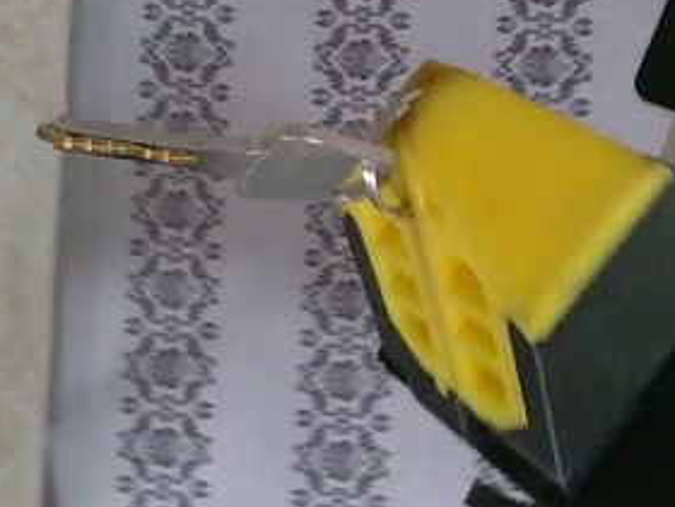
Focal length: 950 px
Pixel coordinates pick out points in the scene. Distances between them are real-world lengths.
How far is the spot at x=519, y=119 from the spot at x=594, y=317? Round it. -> 3 cm
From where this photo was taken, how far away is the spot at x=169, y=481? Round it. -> 73 cm
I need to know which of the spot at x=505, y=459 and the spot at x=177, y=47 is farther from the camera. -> the spot at x=177, y=47
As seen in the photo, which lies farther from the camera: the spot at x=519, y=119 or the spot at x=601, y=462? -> the spot at x=601, y=462
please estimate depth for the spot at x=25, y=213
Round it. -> 59 cm
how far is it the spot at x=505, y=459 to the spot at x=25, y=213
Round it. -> 47 cm
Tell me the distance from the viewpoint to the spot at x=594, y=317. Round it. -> 15 cm
